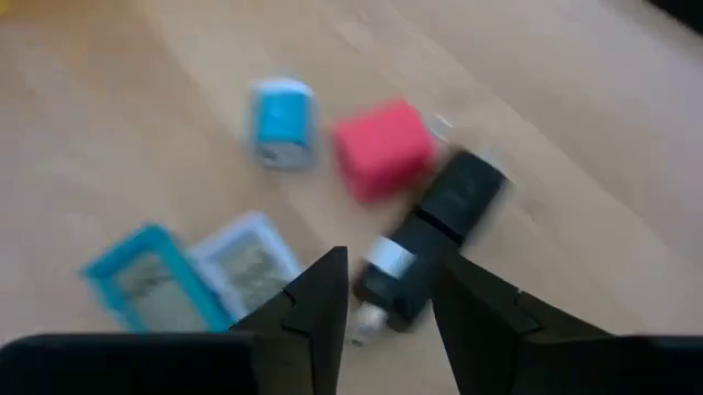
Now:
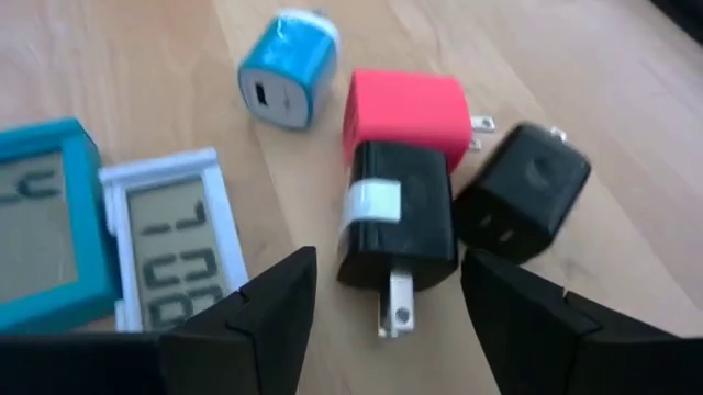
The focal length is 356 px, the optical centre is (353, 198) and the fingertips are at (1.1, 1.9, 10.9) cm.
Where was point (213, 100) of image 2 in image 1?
[232, 163]
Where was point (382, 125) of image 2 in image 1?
[371, 163]
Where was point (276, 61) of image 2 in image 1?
[277, 132]
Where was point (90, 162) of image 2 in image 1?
[177, 249]
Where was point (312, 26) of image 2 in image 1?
[292, 94]
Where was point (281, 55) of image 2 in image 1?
[279, 126]
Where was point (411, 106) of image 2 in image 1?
[385, 140]
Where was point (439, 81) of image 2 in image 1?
[396, 110]
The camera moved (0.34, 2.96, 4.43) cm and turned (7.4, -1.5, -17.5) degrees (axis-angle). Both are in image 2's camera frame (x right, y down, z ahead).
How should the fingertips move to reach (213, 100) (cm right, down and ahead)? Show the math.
Same point in image 1: (232, 163)
Lens distortion: small
With the camera's turn undone = (232, 163) rotated by (-7.4, 1.5, 17.5) degrees = (252, 176)
Disparity in y = 176 - 100 = 76 px
Pixels from centre = 176 - 198 = -22 px
Depth = (focal length * move down - pixels from centre * move ahead) / disparity = (356 * 2.96 - (-22) * 4.43) / 76 = (1053.76 - (-97.46)) / 76 = 1151.22 / 76 = 15.1 cm
Right of the camera = (x - centre x) * depth / focal length = (213 - 353) * 15.1 / 356 = -5.9 cm
Down from the camera = (y - centre y) * depth / focal length = (100 - 198) * 15.1 / 356 = -4.2 cm
Offset = (right, down, depth) - fingertips = (-5.9, -4.2, 15.1) - (1.1, 1.9, 10.9) = (-7.0, -6.1, 4.2) cm
If I closed now, would that point be between the fingertips? no
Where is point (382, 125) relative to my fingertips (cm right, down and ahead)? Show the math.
Same point in image 1: (371, 163)
Lens distortion: small
With the camera's turn undone = (371, 163) rotated by (-7.4, 1.5, 17.5) degrees = (383, 217)
Disparity in y = 217 - 125 = 92 px
Pixels from centre = 217 - 198 = 19 px
Depth = (focal length * move down - pixels from centre * move ahead) / disparity = (356 * 2.96 - 19 * 4.43) / 92 = (1053.76 - 84.17) / 92 = 969.59 / 92 = 10.5 cm
Right of the camera = (x - centre x) * depth / focal length = (382 - 353) * 10.5 / 356 = 0.9 cm
Down from the camera = (y - centre y) * depth / focal length = (125 - 198) * 10.5 / 356 = -2.2 cm
Offset = (right, down, depth) - fingertips = (0.9, -2.2, 10.5) - (1.1, 1.9, 10.9) = (-0.2, -4.1, -0.4) cm
If I closed now, would that point be between the fingertips? no
